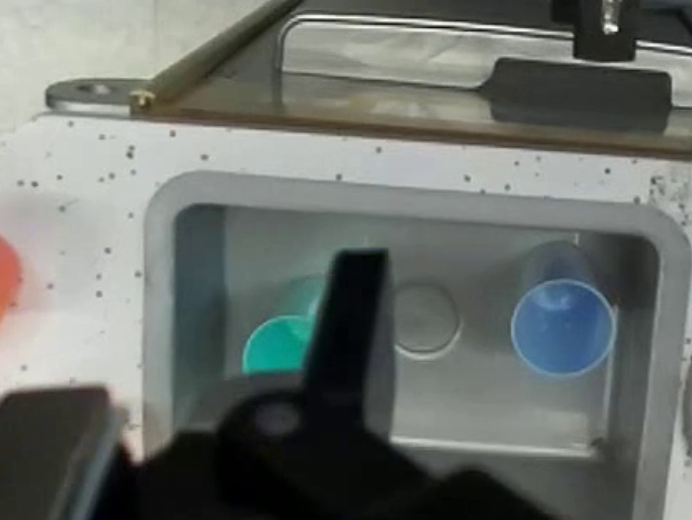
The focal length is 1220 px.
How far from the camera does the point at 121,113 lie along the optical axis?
575mm

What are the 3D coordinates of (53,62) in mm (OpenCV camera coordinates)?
(-261, -181, 1140)

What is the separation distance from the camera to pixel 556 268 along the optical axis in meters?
0.583

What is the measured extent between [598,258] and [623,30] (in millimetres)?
252

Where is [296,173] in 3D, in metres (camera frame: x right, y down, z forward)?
(-0.022, -0.040, 0.568)

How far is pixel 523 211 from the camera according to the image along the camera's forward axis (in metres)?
0.553

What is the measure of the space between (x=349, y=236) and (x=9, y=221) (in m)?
0.165

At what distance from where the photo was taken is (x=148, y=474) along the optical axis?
0.392ft

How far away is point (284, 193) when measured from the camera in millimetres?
571

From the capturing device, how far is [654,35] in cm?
69.0

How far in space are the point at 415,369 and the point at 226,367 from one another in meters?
0.099

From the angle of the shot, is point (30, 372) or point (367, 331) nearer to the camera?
point (367, 331)

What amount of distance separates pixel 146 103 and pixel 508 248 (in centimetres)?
19.6

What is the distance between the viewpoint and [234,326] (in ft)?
2.171

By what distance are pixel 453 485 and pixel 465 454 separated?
558 mm

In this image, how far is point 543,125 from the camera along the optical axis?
58.0 centimetres

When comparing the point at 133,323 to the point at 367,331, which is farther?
the point at 133,323

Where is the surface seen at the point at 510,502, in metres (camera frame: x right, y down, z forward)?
(0.013, 0.019, 0.096)

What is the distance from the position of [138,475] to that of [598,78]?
1.861 ft

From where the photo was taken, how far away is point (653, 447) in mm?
565

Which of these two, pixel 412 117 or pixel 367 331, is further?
pixel 412 117
